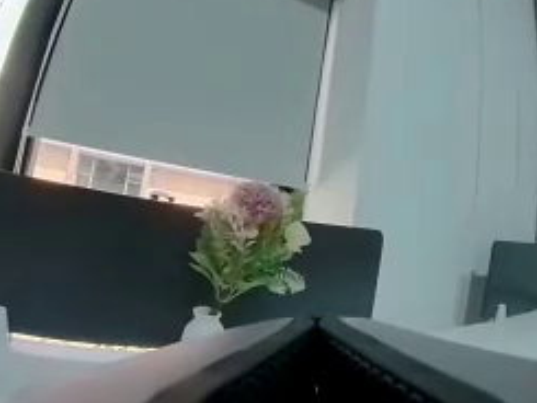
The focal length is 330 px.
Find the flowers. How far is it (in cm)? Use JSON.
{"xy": [248, 242], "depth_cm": 39.6}
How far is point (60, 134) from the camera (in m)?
0.60
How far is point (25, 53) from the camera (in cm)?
58.2
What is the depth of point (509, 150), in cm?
113.6
